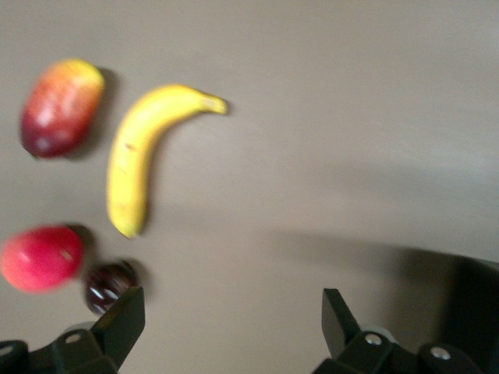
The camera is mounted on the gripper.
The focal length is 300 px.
<question>If this photo were mirrored left-to-right, would the banana then appear to the left of the apple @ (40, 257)?</question>
<answer>yes</answer>
<question>Moving your eyes downward from the top of the picture, which do you hit first: the banana or the apple?</question>
<answer>the banana</answer>
<question>Treated as a south-up map, would the banana lie to the north of the apple?</question>
<answer>no</answer>
<question>If the apple were shoved to the right across the picture, would it head toward the middle or the edge?</question>
<answer>the middle</answer>
<question>If a crop mistakenly cut the banana out of the photo, which half was kept, left or right?</question>
<answer>right</answer>
